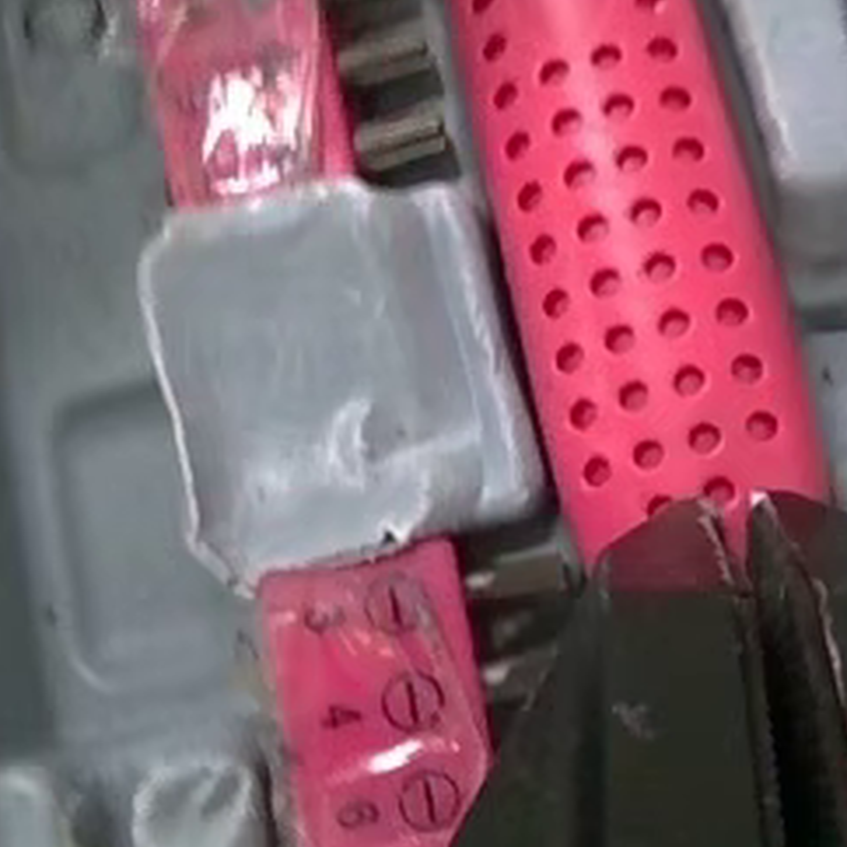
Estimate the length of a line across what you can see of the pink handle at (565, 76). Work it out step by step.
Actual size ≈ 2.1 cm
Endpoints: (466, 101), (707, 42)
Apparent size = √((707 − 466)² + (101 − 42)²) = 248 px
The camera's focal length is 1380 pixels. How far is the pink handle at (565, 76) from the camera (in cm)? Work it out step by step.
Depth = focal length × actual size ÷ apparent size = 1380 × 2.1 ÷ 248 = 11.7 cm
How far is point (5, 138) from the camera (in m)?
0.131
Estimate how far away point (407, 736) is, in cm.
11.2
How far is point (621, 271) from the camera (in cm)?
10.9
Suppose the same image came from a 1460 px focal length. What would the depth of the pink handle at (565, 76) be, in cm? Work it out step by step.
Depth = focal length × actual size ÷ apparent size = 1460 × 2.1 ÷ 248 = 12.4 cm
